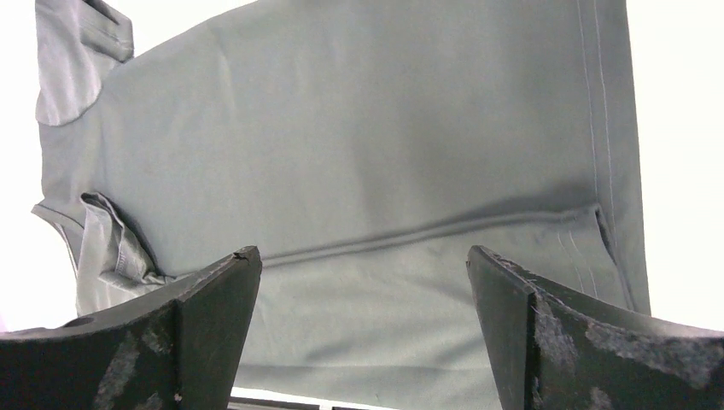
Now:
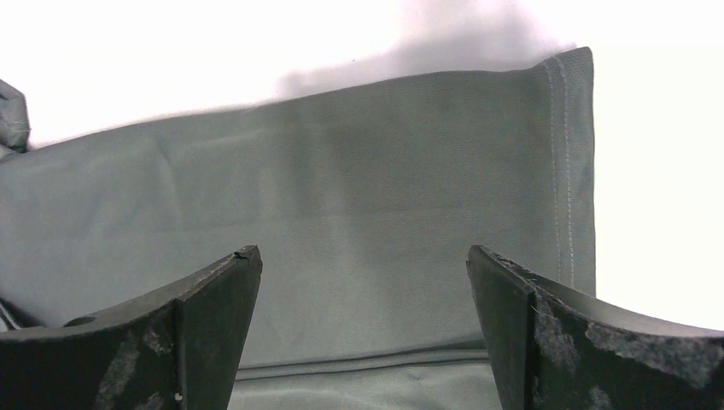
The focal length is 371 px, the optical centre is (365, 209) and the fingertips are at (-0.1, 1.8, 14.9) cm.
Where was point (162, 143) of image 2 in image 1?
[221, 35]
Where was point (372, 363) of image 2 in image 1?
[395, 238]
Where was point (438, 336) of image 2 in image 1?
[463, 206]
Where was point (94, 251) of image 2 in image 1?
[172, 150]
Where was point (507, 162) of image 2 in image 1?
out of view
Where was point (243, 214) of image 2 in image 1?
[282, 99]
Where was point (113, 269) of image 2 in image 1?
[185, 166]
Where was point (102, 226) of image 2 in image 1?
[178, 125]
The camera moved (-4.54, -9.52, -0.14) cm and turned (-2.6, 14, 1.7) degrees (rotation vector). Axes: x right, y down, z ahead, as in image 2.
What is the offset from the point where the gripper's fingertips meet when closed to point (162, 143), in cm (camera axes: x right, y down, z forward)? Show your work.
Same point in image 1: (221, 35)
Lens distortion: small
Corrected for the turn = (221, 35) rotated by (2.6, -14, -1.7) degrees = (91, -7)
Parallax in y = -7 - 143 = -150 px
Pixels from centre = -7 - 209 = -216 px
Depth = (focal length * move down - pixels from centre * move ahead) / parallax = (371 * (-9.52) - (-216) * (-0.14)) / (-150) = (-3531.92 - 30.24) / (-150) = -3562.16 / (-150) = 23.7 cm
Right of the camera ~ -13.1 cm
Down from the camera ~ -4.3 cm
Offset = (right, down, depth) - fingertips = (-13.1, -4.3, 23.7) - (-0.1, 1.8, 14.9) = (-13.0, -6.1, 8.8) cm
Is that point where the fingertips would close? no
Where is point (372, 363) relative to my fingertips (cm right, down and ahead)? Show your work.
Same point in image 1: (395, 238)
Lens distortion: small
Corrected for the turn = (395, 238) rotated by (2.6, -14, -1.7) degrees = (304, 222)
Parallax in y = 222 - 363 = -141 px
Pixels from centre = 222 - 209 = 13 px
Depth = (focal length * move down - pixels from centre * move ahead) / parallax = (371 * (-9.52) - 13 * (-0.14)) / (-141) = (-3531.92 - (-1.82)) / (-141) = -3530.1 / (-141) = 25.0 cm
Right of the camera = (x - centre x) * depth / focal length = (372 - 365) * 25.0 / 371 = 0.5 cm
Down from the camera = (y - centre y) * depth / focal length = (363 - 209) * 25.0 / 371 = 10.4 cm
Offset = (right, down, depth) - fingertips = (0.5, 10.4, 25.0) - (-0.1, 1.8, 14.9) = (0.6, 8.6, 10.1) cm
Is that point where the fingertips would close? no
